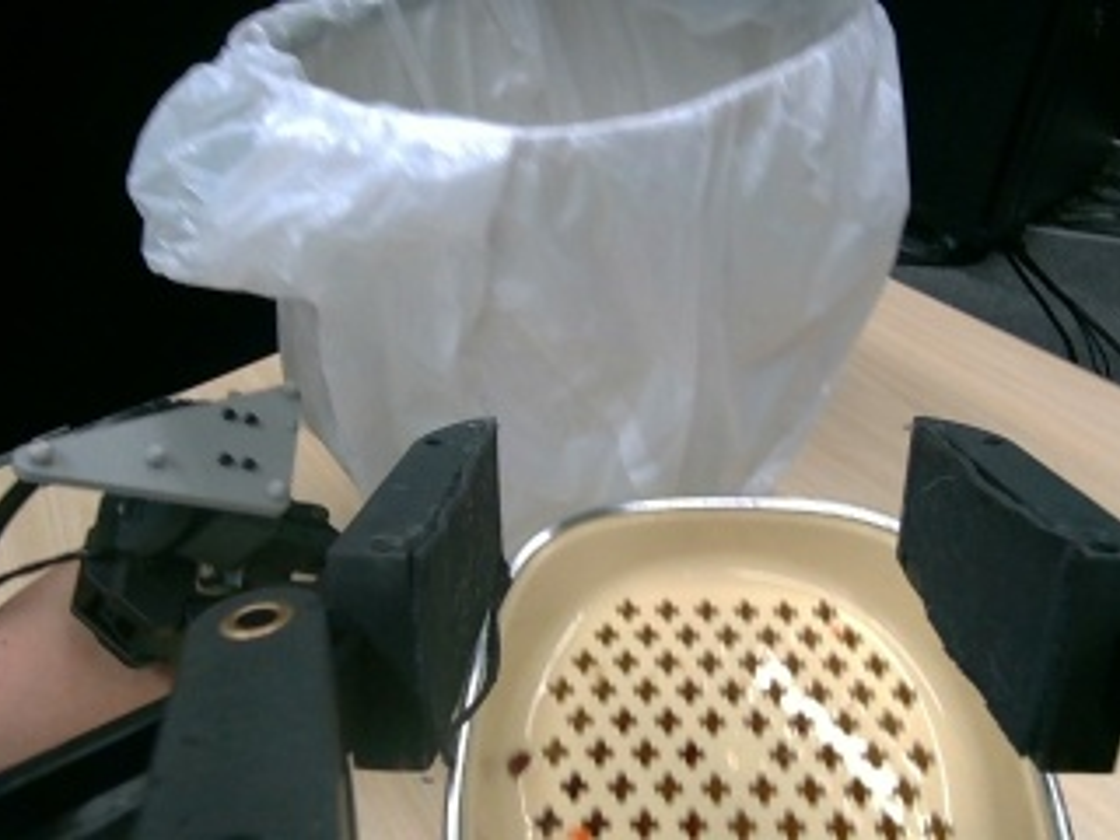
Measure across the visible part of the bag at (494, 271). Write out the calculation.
Physical size ≈ 25.2 cm
Edges: (155, 271), (887, 271)
Apparent size = 887 - 155 = 732 px
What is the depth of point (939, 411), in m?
0.468
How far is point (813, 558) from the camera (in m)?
0.247
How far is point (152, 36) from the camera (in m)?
1.032
